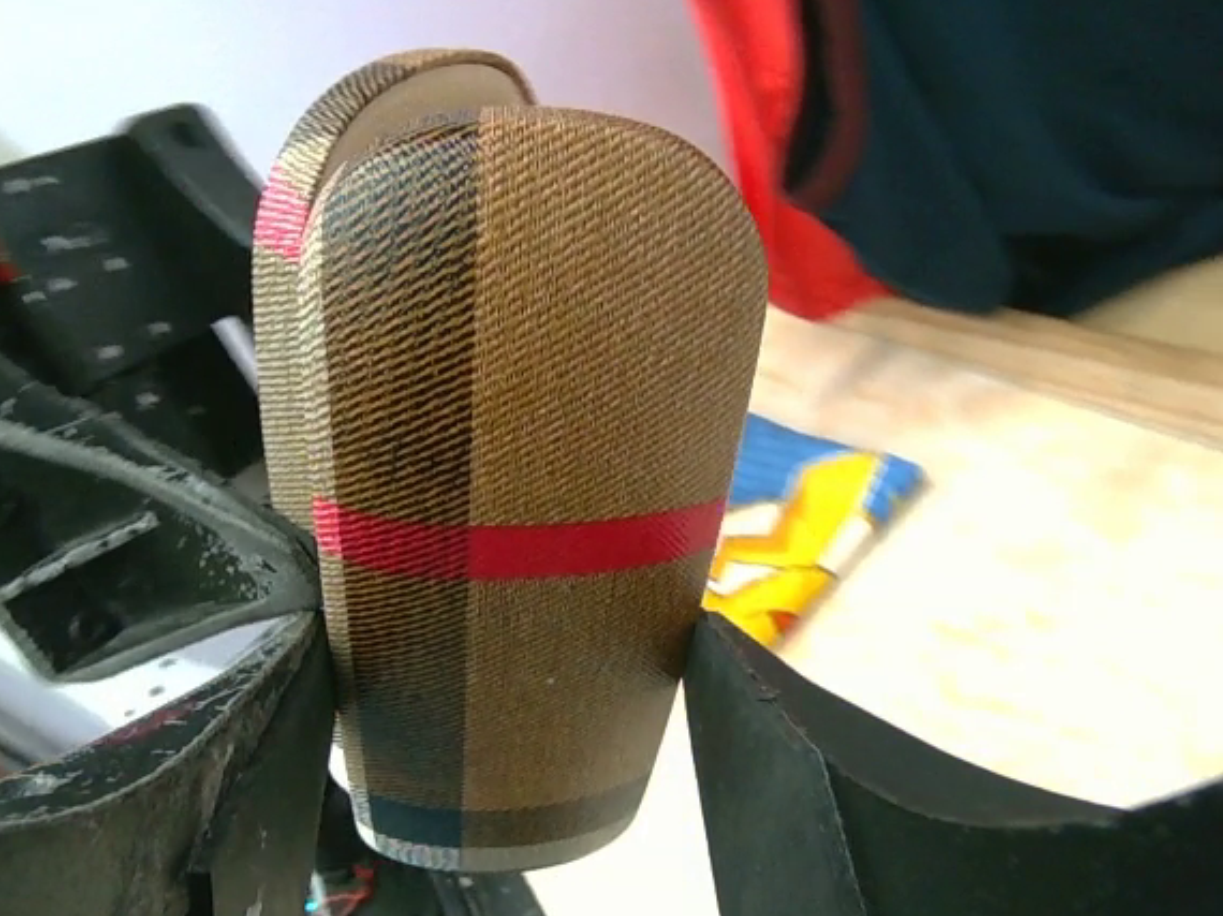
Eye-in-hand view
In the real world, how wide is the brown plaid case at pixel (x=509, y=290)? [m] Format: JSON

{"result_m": 0.072}

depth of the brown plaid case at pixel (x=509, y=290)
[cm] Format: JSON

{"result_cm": 9.7}

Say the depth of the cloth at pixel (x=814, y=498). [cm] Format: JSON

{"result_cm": 54.9}

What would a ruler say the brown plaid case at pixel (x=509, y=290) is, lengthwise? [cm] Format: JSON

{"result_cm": 13.4}

